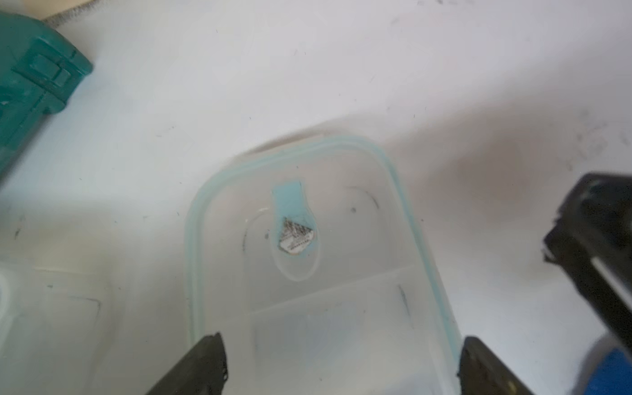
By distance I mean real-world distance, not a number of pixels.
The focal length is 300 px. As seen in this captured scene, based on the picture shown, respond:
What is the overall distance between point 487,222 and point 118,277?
0.30 meters

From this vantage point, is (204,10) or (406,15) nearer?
(406,15)

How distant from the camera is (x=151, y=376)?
0.24 meters

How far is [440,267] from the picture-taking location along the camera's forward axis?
0.22 metres

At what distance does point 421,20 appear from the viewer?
0.29 metres

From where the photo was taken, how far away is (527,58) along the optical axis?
0.844ft

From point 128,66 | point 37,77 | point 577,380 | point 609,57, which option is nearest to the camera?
point 577,380

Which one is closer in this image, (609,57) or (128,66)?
(609,57)

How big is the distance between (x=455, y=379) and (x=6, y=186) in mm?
435

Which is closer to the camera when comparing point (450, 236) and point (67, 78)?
point (450, 236)

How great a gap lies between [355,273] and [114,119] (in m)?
0.29

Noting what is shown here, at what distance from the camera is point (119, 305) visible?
26.4 centimetres

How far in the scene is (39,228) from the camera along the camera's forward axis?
30.3 cm

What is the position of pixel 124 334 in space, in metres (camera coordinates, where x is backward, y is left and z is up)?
(-0.255, 0.148, -0.099)

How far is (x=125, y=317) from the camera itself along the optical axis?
0.26 meters

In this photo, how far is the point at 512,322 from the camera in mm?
201

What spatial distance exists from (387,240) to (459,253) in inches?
2.11

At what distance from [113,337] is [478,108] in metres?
0.35

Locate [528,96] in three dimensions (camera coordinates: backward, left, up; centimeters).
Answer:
(-24.6, -18.7, 8.4)

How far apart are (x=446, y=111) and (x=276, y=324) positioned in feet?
0.71

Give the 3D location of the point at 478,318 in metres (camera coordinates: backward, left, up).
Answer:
(-0.206, -0.115, -0.079)

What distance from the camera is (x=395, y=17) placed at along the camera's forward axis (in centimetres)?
30.0

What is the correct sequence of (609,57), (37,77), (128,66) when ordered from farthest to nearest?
1. (128,66)
2. (37,77)
3. (609,57)
